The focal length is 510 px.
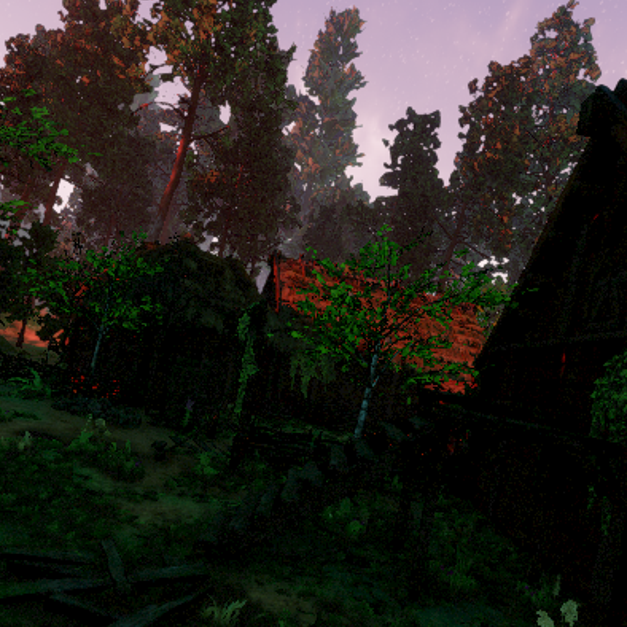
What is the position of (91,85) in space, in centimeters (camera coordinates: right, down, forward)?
(-2460, -2496, 5769)

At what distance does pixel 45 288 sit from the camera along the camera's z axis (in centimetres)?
1555

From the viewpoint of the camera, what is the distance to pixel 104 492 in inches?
282

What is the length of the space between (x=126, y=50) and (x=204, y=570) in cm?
6790

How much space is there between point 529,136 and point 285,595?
6978 centimetres

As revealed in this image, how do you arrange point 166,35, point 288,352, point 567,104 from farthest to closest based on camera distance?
point 567,104 > point 166,35 > point 288,352

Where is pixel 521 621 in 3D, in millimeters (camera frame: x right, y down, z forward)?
(2409, 3589, 5724)

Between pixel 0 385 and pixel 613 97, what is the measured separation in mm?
17742

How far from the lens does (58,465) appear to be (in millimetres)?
7242

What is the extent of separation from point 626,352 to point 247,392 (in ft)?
22.6

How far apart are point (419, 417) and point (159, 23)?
5718 centimetres

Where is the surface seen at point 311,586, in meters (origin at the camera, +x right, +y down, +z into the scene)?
(-0.03, 3.09, 5.51)

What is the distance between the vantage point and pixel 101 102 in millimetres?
59168

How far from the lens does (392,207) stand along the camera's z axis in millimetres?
71825

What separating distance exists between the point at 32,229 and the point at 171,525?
3514cm

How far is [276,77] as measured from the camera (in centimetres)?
5653

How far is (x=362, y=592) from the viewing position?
5.62m

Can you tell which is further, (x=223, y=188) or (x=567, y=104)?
(x=567, y=104)

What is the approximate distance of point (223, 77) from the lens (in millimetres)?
53907

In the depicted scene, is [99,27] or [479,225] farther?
[479,225]

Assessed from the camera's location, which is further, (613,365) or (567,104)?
(567,104)

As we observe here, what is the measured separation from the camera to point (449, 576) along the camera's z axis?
6188 mm

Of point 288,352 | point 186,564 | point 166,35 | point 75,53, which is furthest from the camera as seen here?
point 75,53
